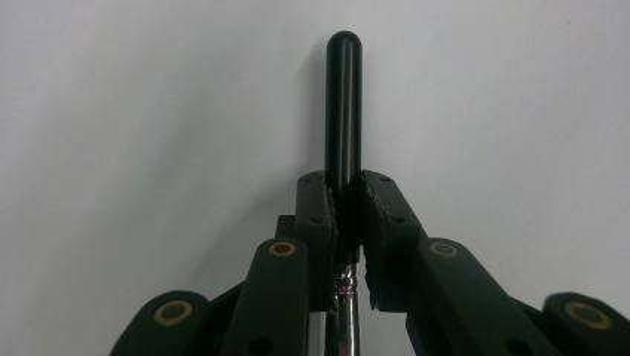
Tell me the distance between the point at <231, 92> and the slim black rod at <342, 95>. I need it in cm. Roughly 4.7 centimeters in a straight line.
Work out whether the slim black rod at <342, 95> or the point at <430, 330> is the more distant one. The slim black rod at <342, 95> is deeper.
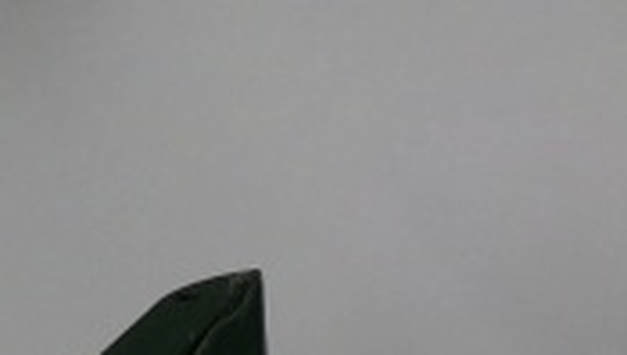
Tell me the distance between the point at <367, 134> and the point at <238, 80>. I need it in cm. Roughly 5.6 centimeters in a straight line.
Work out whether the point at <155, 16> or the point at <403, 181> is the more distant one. The point at <155, 16> is deeper.
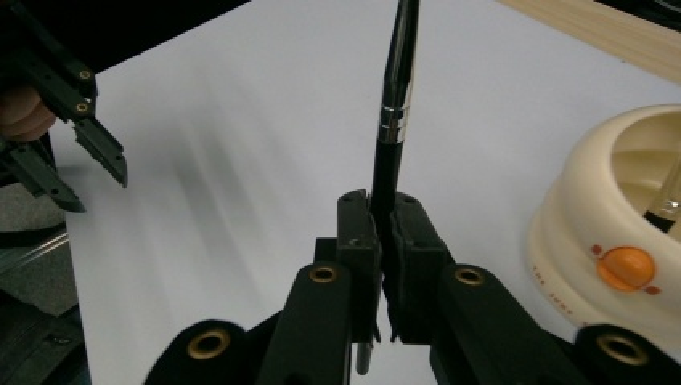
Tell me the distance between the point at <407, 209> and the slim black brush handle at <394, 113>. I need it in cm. Roughly 2.7 centimeters in a straight line.
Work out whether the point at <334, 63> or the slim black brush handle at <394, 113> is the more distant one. The point at <334, 63> is deeper.
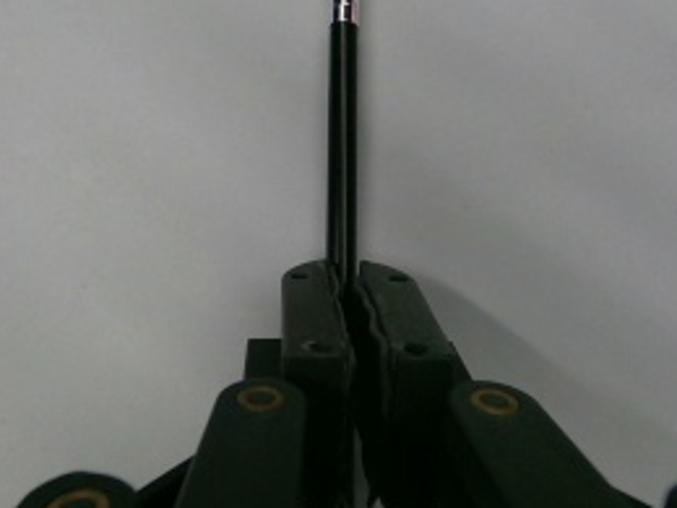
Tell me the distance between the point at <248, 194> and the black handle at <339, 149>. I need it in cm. Roughly 2.0 centimeters in a straight line.
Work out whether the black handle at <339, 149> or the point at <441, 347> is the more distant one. The black handle at <339, 149> is deeper.
